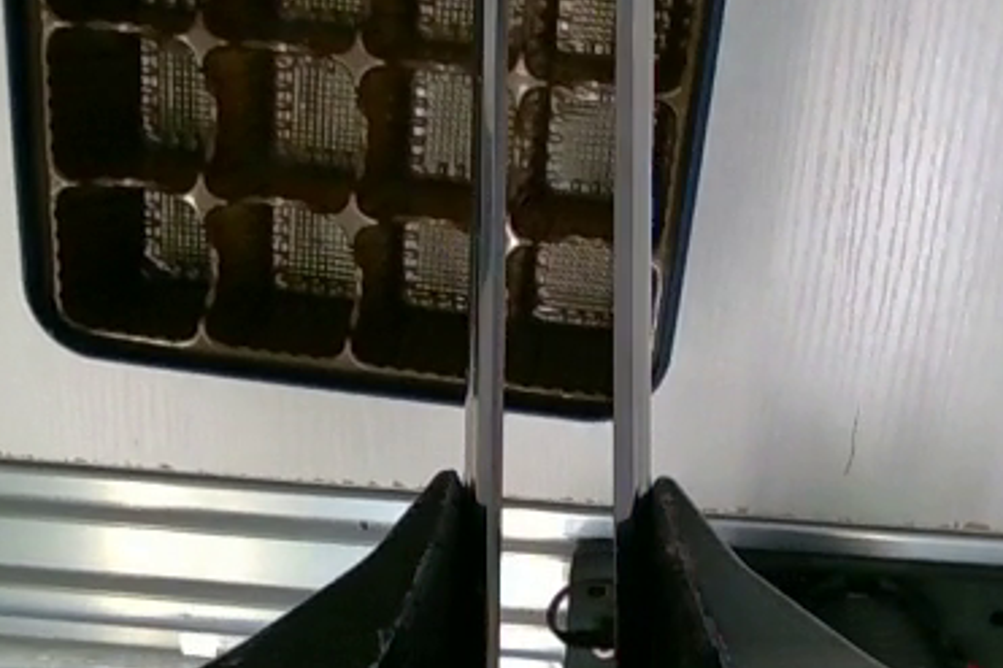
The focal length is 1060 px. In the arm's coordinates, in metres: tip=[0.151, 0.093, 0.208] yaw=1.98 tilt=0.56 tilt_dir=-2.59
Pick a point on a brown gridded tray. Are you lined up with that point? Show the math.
Brown gridded tray: pixel (244, 17)
Going straight down, the gripper lands at: (623, 225)
Offset right in the image ≈ -0.105 m
Offset up in the image ≈ 0.063 m
Image right, in the arm's axes = (cos(yaw), sin(yaw)) = (cos(1.98), sin(1.98)) = (-0.398, 0.917)
Image up, in the arm's axes = (-sin(yaw), cos(yaw)) = (-0.917, -0.398)
Move = offset right × image right + offset up × image up = -0.105 × (-0.398, 0.917) + 0.063 × (-0.917, -0.398) = (-0.016, -0.121) m
New position = tip + move = (0.151, 0.093) + (-0.016, -0.121) = (0.135, -0.028) m
Distance to move = √((-0.016)² + (-0.121)²) = 0.122 m
Lined up (within 0.02 m)? 0.122 ≥ 0.02, so no
